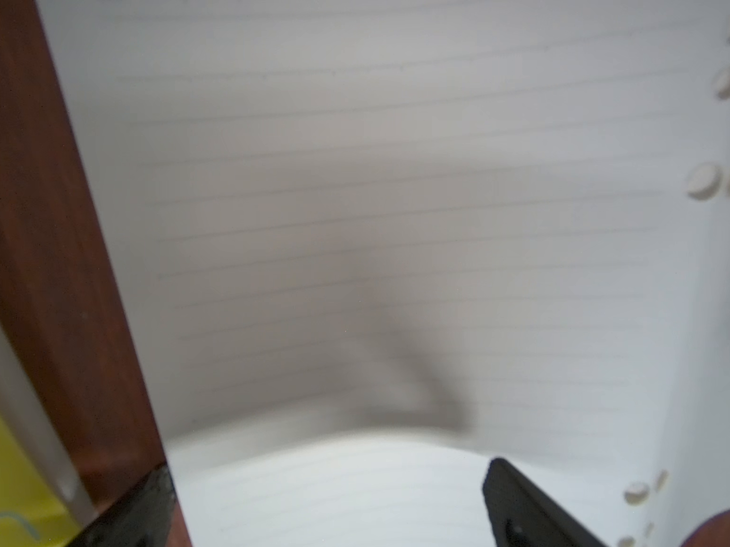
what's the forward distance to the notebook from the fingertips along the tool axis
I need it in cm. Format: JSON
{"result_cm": 2.0}
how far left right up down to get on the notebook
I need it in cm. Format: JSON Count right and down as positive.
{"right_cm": 2.9, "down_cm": -6.6}
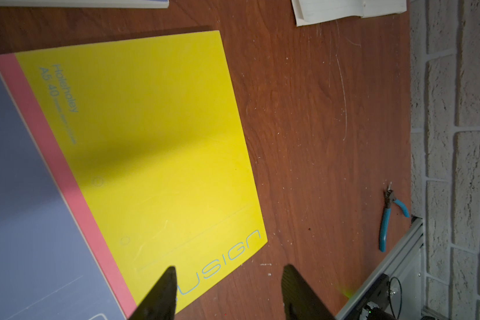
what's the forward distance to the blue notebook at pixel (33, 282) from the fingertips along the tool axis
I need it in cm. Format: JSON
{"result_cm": 1.7}
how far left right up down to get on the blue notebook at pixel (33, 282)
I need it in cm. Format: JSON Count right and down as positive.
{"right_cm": -13.2, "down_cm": 3.7}
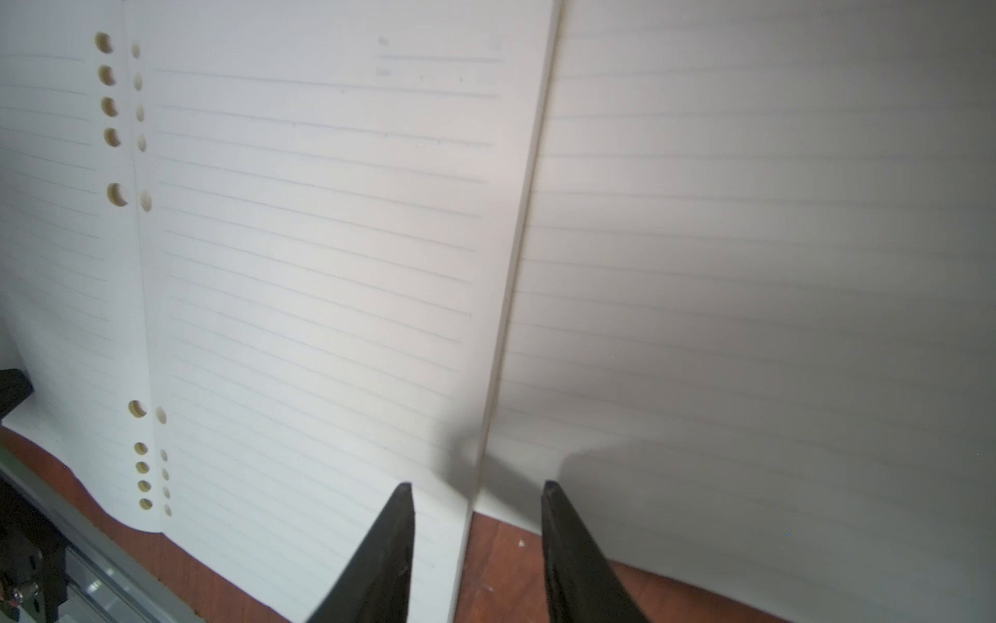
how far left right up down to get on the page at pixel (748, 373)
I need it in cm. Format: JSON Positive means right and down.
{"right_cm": 5.7, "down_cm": -4.1}
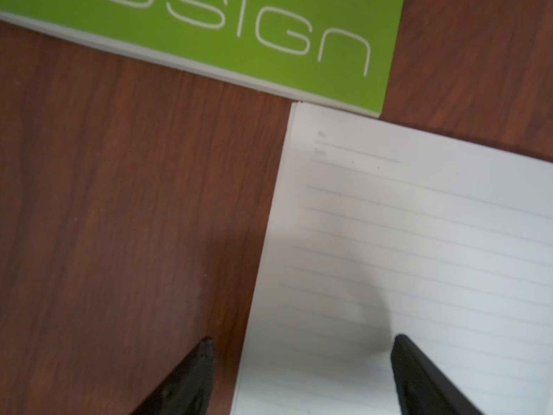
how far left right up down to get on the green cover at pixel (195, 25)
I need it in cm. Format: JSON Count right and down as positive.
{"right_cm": -4.0, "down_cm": -10.4}
